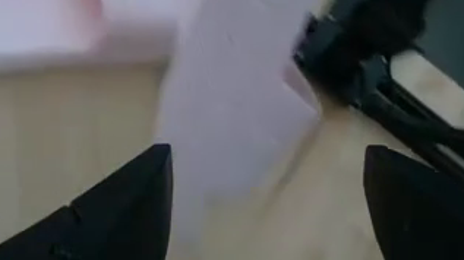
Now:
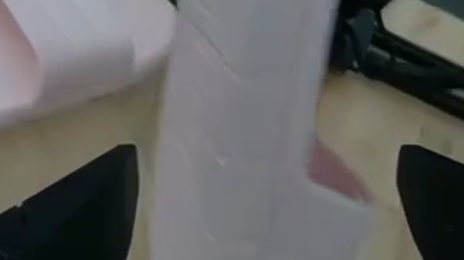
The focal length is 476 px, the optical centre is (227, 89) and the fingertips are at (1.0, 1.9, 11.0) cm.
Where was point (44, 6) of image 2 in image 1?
out of view
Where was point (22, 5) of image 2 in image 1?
out of view
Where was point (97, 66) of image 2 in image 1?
[146, 35]
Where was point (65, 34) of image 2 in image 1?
[128, 2]
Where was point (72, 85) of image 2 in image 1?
[122, 45]
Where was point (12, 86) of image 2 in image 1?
[75, 34]
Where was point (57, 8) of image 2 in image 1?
out of view
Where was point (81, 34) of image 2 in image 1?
[140, 5]
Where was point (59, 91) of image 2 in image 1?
[111, 48]
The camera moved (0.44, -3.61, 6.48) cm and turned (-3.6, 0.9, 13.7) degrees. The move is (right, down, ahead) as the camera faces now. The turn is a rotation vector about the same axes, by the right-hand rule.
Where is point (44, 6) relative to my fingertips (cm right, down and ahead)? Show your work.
Same point in image 1: out of view, so can't triangulate
Depth ≈ 32.1 cm
Right of the camera = (x - centre x) × depth / focal length = (44 - 227) × 32.1 / 476 = -12.3 cm
Down from the camera = (y - centre y) × depth / focal length = (6 - 89) × 32.1 / 476 = -5.6 cm
Offset = (right, down, depth) - fingertips = (-12.3, -5.6, 32.1) - (1.0, 1.9, 11.0) = (-13.3, -7.5, 21.1) cm
Is that point where the fingertips would close? no
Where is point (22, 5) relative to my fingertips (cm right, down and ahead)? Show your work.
Same point in image 1: out of view, so can't triangulate
Depth ≈ 31.4 cm
Right of the camera = (x - centre x) × depth / focal length = (22 - 227) × 31.4 / 476 = -13.5 cm
Down from the camera = (y - centre y) × depth / focal length = (5 - 89) × 31.4 / 476 = -5.5 cm
Offset = (right, down, depth) - fingertips = (-13.5, -5.5, 31.4) - (1.0, 1.9, 11.0) = (-14.5, -7.4, 20.4) cm
Is that point where the fingertips would close? no
